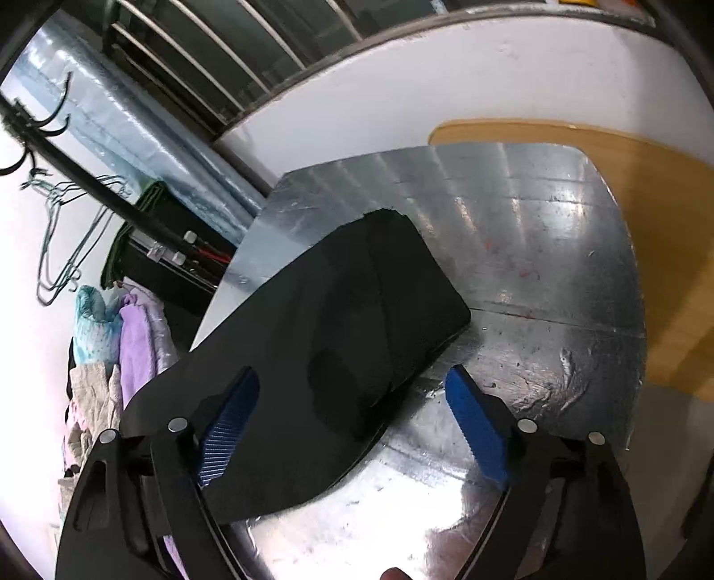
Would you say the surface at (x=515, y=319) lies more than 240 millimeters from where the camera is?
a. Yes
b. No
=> b
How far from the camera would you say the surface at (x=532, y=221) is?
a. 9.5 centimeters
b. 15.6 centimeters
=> b
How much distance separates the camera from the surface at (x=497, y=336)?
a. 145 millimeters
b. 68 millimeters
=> a
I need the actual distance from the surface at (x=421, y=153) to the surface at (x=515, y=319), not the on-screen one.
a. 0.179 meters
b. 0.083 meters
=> a
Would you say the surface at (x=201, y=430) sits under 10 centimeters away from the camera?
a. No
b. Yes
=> b
